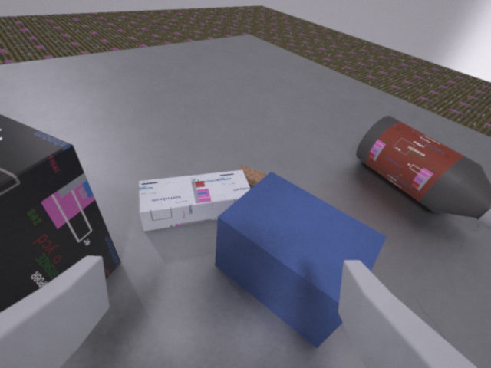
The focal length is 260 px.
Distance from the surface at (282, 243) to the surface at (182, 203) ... 9.9 centimeters
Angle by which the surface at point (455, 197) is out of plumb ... 12 degrees
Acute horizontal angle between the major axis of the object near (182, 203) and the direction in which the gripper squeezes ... 18 degrees
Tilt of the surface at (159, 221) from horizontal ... 90 degrees
